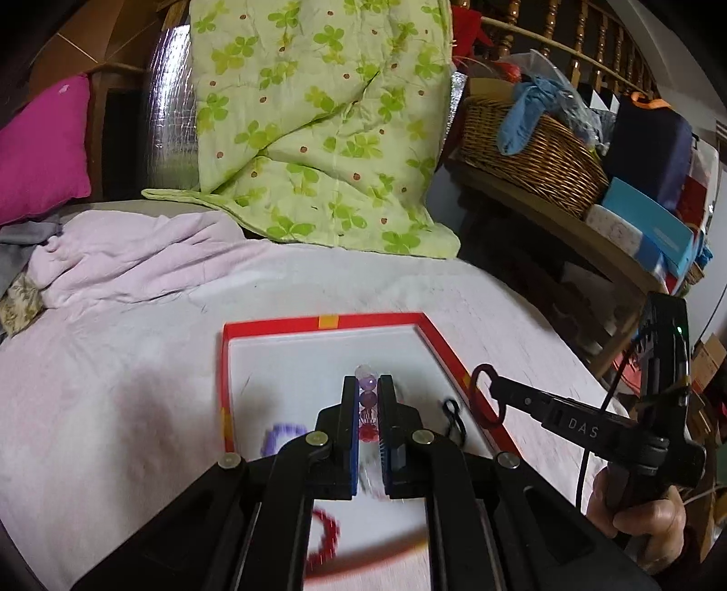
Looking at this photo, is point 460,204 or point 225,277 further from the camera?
point 460,204

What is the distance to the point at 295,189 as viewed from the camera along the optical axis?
65.0 cm

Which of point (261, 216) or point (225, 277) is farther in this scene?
point (261, 216)

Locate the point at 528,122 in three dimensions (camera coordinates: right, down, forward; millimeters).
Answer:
(391, -449, 457)

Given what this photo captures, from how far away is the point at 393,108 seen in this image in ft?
2.24

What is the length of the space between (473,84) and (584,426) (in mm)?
935

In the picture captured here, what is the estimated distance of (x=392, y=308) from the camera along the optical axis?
0.44 m

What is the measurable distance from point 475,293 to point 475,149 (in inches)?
16.94

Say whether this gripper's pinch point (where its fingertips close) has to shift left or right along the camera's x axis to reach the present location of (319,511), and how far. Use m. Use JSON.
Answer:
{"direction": "left", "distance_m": 0.034}

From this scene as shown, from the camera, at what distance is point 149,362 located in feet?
0.81

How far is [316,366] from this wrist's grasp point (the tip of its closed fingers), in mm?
182

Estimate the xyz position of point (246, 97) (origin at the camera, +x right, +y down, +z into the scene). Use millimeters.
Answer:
(-312, -572, 530)

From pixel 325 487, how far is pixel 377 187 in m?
0.75

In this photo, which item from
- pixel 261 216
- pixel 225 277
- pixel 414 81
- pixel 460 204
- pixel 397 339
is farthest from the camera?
pixel 460 204

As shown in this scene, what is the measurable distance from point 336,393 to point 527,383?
0.993 ft

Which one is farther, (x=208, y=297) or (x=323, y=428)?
(x=208, y=297)

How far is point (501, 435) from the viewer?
257mm

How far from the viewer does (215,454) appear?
19.9 centimetres

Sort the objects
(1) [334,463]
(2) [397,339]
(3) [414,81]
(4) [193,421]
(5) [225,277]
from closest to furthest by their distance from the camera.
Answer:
1. (1) [334,463]
2. (4) [193,421]
3. (2) [397,339]
4. (5) [225,277]
5. (3) [414,81]

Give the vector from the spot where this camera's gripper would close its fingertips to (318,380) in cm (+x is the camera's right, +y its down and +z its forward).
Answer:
(-4.7, 3.8, 15.8)

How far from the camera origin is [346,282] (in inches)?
18.91

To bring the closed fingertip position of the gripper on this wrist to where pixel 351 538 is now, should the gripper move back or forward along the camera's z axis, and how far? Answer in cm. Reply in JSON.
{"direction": "forward", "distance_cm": 3.7}

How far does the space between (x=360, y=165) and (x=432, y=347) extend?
560mm

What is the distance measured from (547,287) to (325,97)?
90.1 centimetres

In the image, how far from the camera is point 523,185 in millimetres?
576

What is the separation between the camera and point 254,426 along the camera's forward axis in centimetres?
22.9

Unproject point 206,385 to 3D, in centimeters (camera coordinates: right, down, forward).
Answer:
(-16.3, 7.7, 25.1)
